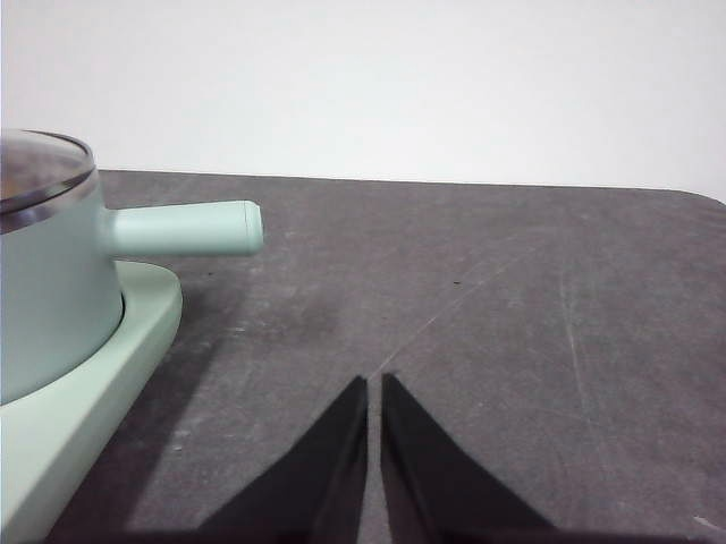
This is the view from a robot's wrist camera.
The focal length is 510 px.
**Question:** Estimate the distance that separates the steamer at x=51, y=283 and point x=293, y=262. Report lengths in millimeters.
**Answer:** I'd say 267mm.

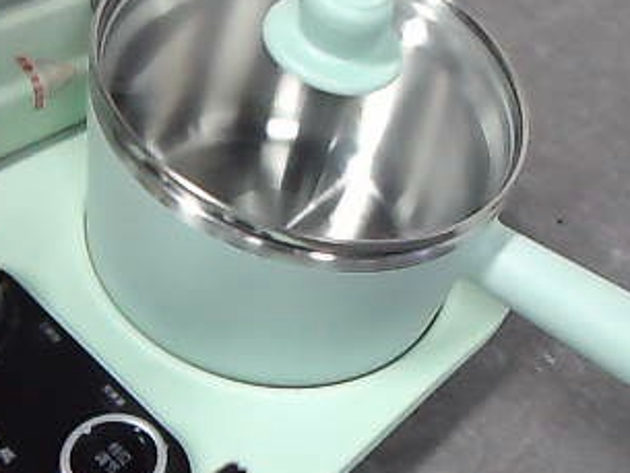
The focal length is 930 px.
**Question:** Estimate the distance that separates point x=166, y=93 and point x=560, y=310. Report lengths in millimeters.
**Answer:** I'd say 171mm.

